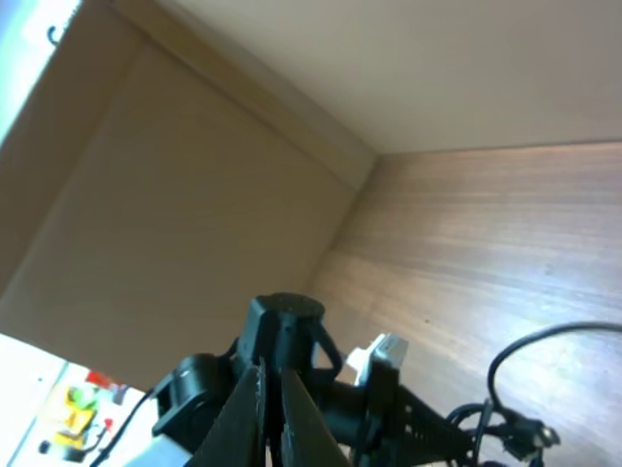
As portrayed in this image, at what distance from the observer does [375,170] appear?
1096 mm

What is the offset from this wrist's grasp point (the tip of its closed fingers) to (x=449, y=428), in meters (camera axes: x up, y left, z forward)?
(-0.145, -0.135, 0.304)

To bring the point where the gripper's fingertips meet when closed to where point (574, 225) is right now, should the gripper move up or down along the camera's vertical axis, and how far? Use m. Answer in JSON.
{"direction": "up", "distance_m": 0.046}

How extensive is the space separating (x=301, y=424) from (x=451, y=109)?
0.77 m

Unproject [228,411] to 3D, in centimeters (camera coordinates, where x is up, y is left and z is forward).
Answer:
(-3.0, 1.4, 6.9)

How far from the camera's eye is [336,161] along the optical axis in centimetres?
106.3

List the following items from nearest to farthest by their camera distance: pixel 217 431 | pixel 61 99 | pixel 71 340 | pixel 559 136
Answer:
1. pixel 217 431
2. pixel 559 136
3. pixel 61 99
4. pixel 71 340

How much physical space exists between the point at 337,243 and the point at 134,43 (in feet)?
2.11

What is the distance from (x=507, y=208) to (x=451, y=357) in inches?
10.24

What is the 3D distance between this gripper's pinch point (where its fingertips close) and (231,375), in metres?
0.31

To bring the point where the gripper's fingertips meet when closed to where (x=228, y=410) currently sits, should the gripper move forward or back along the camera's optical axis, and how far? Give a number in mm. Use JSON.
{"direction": "back", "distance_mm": 24}

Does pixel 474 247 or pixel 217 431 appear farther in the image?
pixel 474 247

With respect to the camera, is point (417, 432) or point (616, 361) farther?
point (616, 361)

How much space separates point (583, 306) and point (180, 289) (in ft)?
2.44

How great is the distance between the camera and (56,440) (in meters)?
2.06

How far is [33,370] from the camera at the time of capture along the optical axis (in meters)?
2.04

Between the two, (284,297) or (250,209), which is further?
(250,209)

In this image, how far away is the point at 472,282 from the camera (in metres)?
0.70

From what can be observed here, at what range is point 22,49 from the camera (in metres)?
1.74

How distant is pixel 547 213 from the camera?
0.66m

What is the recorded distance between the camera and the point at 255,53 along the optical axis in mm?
920

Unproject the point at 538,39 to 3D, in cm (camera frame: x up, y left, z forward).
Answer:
(23.3, -27.2, 52.9)

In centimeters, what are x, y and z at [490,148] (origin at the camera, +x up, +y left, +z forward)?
(15.8, -33.1, 81.3)

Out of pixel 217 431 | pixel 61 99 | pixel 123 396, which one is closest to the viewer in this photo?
pixel 217 431

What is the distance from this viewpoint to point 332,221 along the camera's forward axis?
1.08 meters

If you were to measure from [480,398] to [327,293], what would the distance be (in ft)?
1.49

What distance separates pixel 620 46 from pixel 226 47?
2.329 feet
